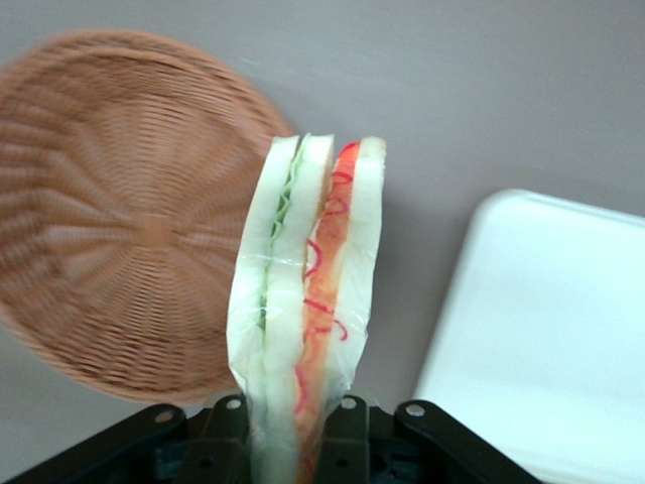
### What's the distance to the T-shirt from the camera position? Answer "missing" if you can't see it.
missing

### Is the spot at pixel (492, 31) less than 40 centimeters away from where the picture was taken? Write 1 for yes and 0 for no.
1

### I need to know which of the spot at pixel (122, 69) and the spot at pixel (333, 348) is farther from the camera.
The spot at pixel (122, 69).

